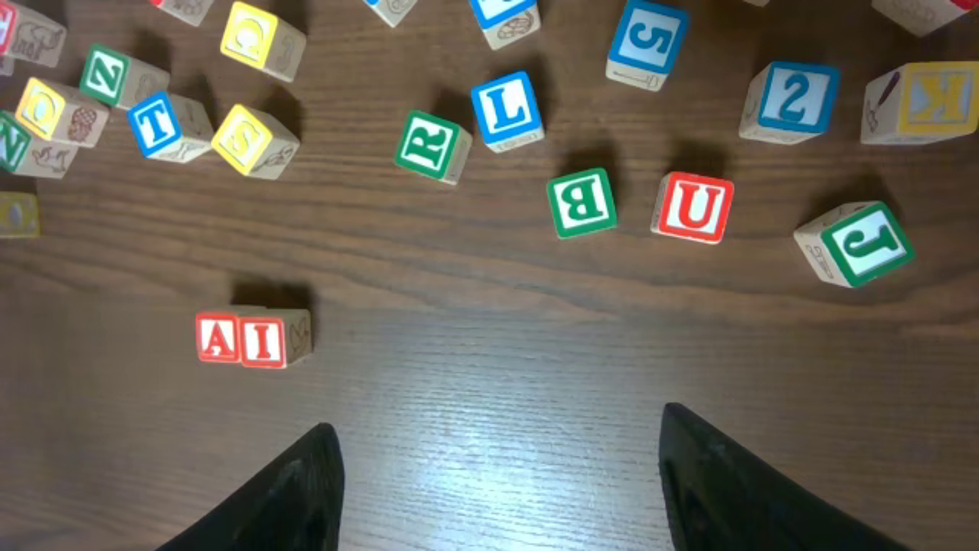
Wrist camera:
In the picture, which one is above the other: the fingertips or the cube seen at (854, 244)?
the cube seen at (854, 244)
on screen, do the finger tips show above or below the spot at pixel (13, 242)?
below
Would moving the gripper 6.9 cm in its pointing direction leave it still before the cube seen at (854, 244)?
yes
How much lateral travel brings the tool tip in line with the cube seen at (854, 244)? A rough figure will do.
right by 17 cm
